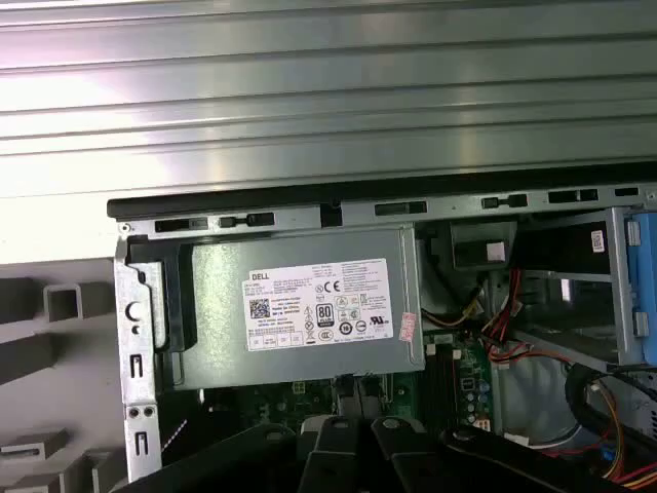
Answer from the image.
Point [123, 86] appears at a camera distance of 36.9cm.
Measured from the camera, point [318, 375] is 21.4cm away.
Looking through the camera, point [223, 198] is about 20.3cm away.
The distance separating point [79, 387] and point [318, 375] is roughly 26.5cm.
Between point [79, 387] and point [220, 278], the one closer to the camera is point [220, 278].
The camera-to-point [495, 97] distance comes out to 38.0cm.
